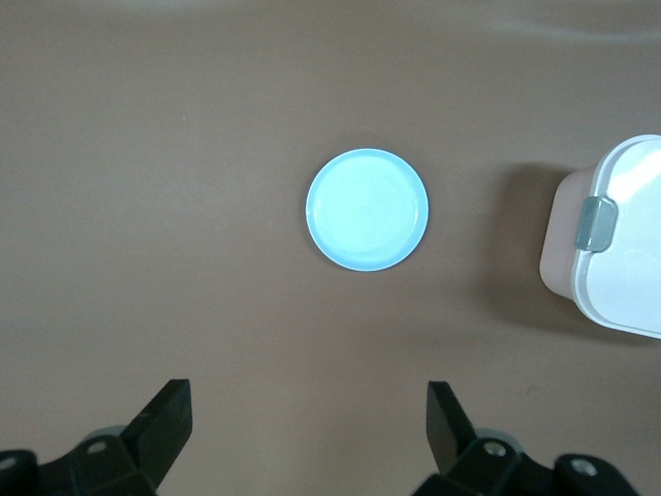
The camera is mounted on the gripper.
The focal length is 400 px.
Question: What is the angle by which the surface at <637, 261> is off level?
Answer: 1 deg

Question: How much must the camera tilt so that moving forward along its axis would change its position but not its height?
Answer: 87 deg

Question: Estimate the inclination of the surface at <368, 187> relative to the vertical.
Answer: 89 deg

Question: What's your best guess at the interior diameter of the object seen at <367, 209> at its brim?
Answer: 16.9 cm

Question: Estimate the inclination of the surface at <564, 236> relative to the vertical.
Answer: 9 deg

